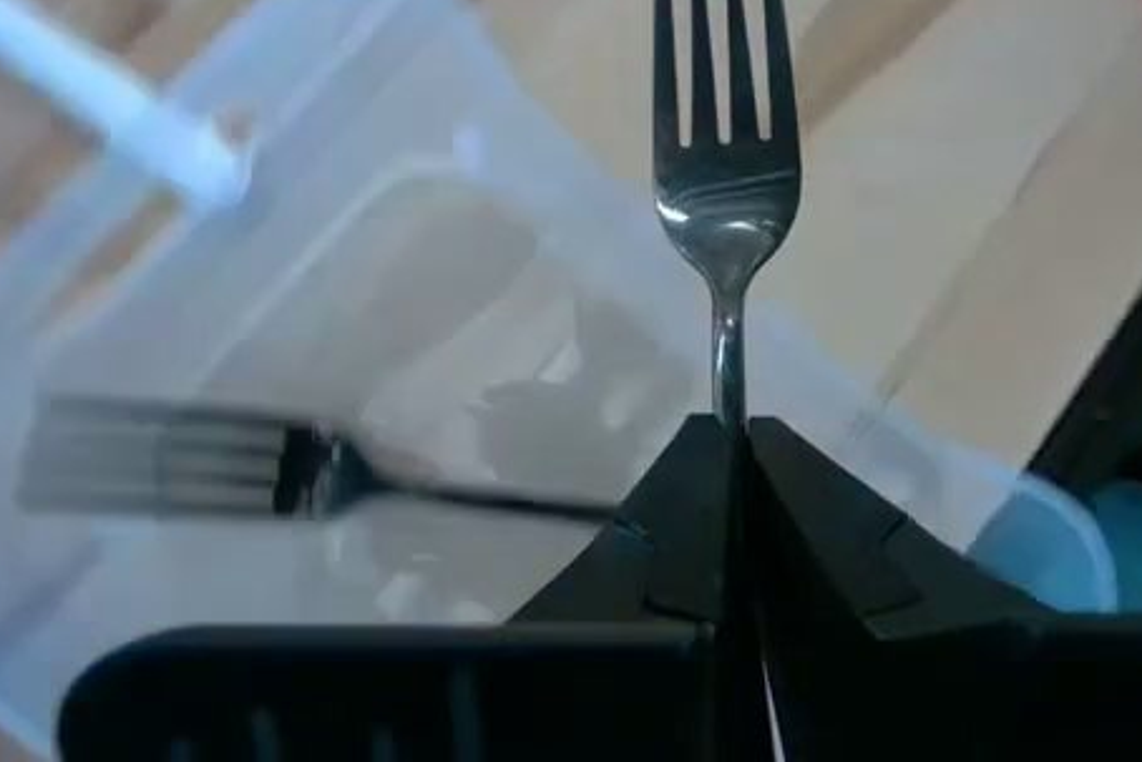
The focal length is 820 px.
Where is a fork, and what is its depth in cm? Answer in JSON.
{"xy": [137, 458], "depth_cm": 20.4}
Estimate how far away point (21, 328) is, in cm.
20.4
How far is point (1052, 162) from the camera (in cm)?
24.8
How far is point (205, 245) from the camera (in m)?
0.212
